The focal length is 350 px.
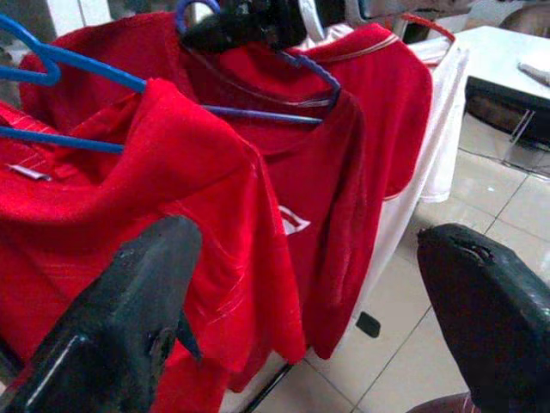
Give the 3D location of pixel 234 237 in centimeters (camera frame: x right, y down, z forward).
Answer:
(-3.4, 2.7, 29.0)

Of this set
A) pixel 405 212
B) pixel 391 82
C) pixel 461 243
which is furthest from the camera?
pixel 405 212

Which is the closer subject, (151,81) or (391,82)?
(151,81)

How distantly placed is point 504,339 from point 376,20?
0.26 m

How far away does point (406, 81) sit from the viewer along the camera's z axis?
18.48 inches

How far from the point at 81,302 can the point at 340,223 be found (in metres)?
0.41

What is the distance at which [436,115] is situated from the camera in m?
0.56

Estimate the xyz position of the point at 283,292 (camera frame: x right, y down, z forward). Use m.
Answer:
(0.008, 0.082, 0.333)

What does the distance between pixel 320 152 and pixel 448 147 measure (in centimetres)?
34.5

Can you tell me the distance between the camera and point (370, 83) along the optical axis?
0.45m

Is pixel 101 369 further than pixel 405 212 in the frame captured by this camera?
No

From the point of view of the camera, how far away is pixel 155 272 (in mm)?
73

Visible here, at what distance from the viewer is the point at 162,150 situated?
218 millimetres

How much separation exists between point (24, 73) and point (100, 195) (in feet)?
0.29

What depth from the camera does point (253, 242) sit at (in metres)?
0.30

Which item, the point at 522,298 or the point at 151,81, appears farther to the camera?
the point at 151,81

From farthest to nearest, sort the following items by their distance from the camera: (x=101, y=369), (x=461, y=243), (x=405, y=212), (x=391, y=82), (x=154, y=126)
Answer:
(x=405, y=212) → (x=391, y=82) → (x=154, y=126) → (x=461, y=243) → (x=101, y=369)

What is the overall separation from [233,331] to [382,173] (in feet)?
1.12

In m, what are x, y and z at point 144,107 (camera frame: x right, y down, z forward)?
(-0.079, -0.060, 0.212)

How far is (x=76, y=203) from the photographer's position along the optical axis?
0.760 feet

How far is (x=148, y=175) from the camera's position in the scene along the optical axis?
227mm

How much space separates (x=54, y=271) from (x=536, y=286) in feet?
1.03

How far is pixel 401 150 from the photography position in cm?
54.8
